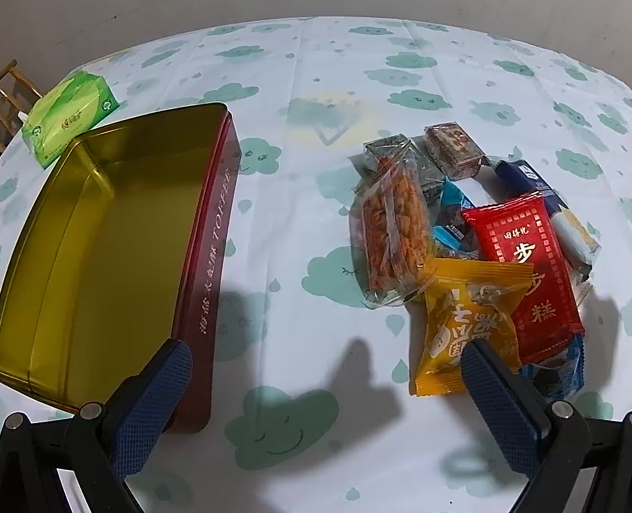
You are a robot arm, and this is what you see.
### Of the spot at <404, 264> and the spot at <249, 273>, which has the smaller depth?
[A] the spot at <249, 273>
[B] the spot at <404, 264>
[B]

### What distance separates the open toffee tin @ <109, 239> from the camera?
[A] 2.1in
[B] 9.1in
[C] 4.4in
[B]

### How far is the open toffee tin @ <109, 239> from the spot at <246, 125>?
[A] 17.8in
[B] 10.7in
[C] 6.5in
[C]

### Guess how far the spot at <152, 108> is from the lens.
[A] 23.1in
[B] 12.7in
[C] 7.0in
[B]

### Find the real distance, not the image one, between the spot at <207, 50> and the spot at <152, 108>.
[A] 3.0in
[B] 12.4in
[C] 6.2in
[C]

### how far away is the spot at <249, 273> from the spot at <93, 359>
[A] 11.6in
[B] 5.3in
[B]

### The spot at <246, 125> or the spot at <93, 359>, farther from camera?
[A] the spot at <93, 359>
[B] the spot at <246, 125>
[B]

